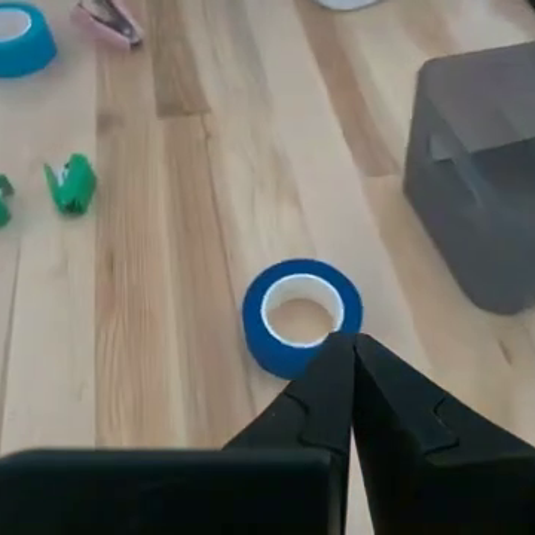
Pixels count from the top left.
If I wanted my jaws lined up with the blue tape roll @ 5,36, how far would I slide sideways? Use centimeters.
left 23.9

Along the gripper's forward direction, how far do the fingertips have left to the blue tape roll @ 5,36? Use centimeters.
30.4

